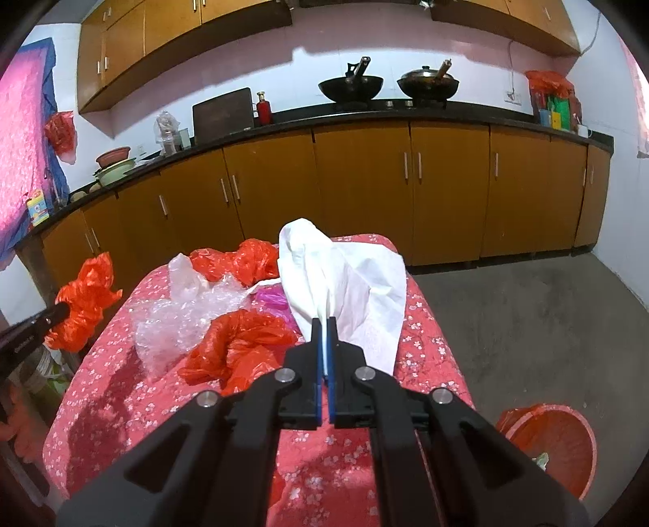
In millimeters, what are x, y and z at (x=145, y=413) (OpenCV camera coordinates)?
(-202, 168, 190)

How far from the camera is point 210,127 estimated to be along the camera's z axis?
1.27 meters

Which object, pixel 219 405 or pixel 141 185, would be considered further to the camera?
pixel 141 185

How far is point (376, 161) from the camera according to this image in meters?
0.90

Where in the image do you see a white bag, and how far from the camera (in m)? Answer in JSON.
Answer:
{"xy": [345, 280], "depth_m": 0.143}

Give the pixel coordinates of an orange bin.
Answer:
(556,442)

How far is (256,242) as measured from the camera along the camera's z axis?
37.9 cm

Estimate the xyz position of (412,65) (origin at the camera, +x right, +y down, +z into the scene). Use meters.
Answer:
(0.537, -1.192, 1.061)

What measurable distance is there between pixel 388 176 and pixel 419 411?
0.97 m

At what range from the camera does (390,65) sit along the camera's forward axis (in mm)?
1078

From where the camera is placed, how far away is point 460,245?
1.05 m

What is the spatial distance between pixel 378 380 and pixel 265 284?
0.776ft

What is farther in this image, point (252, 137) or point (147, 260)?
point (147, 260)

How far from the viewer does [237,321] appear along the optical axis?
0.23 meters

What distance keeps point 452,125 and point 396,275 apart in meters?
0.96

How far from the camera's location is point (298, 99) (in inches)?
48.68

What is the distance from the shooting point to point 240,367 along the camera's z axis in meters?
0.20

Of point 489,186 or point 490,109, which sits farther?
point 490,109

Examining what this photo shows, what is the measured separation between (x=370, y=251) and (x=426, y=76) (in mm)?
1163
